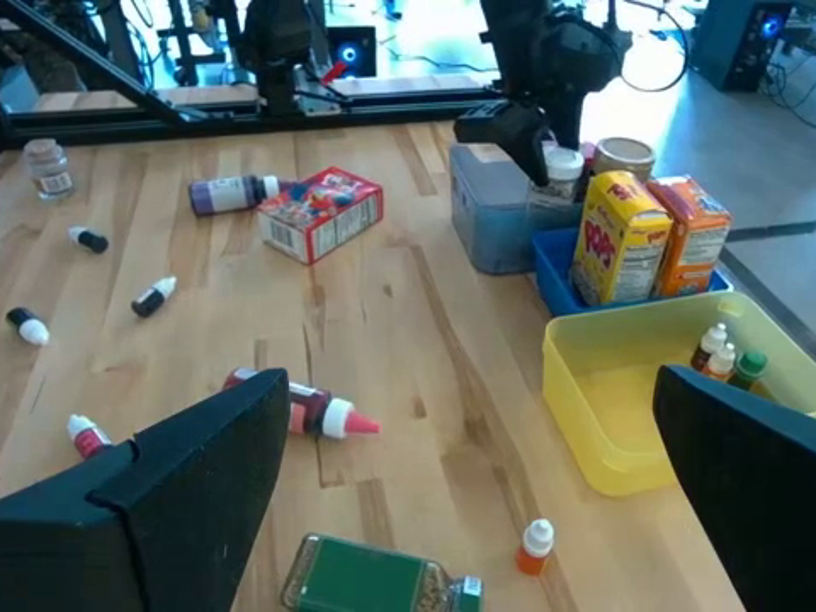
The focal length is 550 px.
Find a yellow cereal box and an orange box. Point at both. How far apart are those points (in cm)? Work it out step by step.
Yellow cereal box: pixel (624, 221), depth ~ 42.8 cm
Orange box: pixel (699, 215), depth ~ 43.0 cm
Difference in the image plane ~ 6.0 cm
Depth difference = 43.0 - 42.8 = 0.2 cm
Distance = sqrt(difference in the image plane**2 + depth difference**2) = sqrt(6.0**2 + 0.2**2) = 6.0 cm
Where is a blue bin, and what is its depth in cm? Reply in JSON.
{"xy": [556, 243], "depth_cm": 52.6}
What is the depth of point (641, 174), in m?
0.523
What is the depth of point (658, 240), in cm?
43.3
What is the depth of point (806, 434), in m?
0.075
